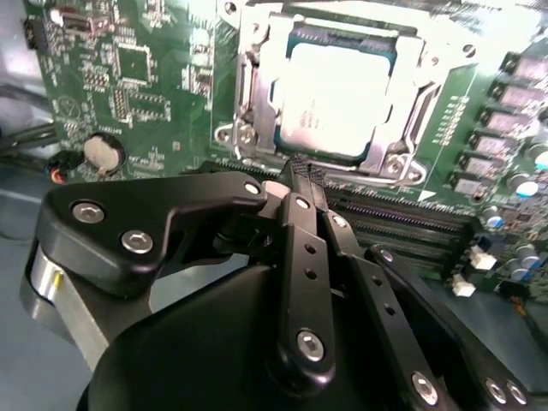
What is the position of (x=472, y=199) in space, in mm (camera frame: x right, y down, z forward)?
(96, -2, 162)

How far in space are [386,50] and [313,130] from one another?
0.042m

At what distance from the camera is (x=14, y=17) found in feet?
0.551

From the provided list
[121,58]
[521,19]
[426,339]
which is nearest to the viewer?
[426,339]

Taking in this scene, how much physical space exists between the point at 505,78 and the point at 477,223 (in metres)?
0.068

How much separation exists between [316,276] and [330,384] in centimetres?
2.5

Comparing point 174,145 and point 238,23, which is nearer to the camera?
point 238,23

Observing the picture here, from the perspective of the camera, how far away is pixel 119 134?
179 millimetres

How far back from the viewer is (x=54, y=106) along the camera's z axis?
0.178 metres

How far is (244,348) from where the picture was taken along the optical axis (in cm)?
6.5

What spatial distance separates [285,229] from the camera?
9.8 cm

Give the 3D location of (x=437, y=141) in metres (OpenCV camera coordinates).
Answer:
(0.073, -0.028, 0.150)

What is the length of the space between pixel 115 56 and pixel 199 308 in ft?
0.452

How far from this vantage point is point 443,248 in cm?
17.7

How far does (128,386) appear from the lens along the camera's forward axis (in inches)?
1.98

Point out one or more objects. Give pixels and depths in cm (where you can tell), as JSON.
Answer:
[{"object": "thin wire lever", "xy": [242, 85]}, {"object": "chip", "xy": [337, 91], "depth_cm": 13.8}, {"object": "cover", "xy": [267, 81], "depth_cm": 14.3}, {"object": "shiny coin battery", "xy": [104, 154], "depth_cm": 18.1}, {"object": "green circuit board", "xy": [163, 51], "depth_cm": 15.1}]

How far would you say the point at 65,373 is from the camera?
13.0cm

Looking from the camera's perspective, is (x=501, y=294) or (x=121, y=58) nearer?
(x=121, y=58)
